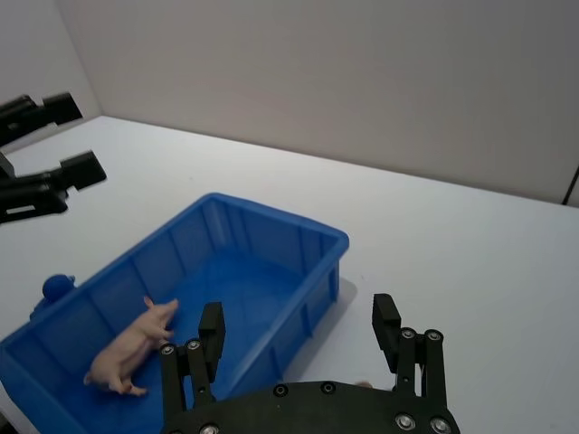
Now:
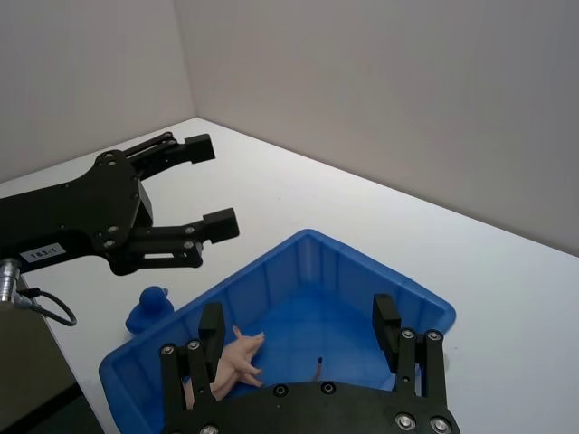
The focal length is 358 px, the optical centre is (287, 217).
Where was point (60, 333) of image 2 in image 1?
out of view
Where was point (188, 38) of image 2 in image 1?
[77, 32]
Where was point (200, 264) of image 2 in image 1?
[64, 210]
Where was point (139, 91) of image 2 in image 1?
[31, 93]
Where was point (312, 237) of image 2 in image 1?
[216, 199]
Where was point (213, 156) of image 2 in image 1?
[81, 118]
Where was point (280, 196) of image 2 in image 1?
[194, 176]
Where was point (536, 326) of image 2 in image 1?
[430, 246]
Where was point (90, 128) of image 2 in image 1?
out of view
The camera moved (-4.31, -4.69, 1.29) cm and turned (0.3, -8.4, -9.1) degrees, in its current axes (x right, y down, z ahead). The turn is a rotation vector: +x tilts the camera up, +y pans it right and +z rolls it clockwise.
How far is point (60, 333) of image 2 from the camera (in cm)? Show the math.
In image 1: out of view, so can't triangulate
Estimated depth ~ 39.1 cm
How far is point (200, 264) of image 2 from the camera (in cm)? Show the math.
In image 1: (64, 210)
Lens distortion: small
Corrected for the turn = (64, 210) rotated by (-0.3, 8.4, 9.1) degrees = (134, 184)
Parallax in y = 184 - 264 = -80 px
Pixels from centre = 184 - 217 = -33 px
Depth = (focal length * move down - pixels from centre * move ahead) / parallax = (358 * (-4.69) - (-33) * 1.29) / (-80) = (-1679.02 - (-42.57)) / (-80) = -1636.45 / (-80) = 20.5 cm
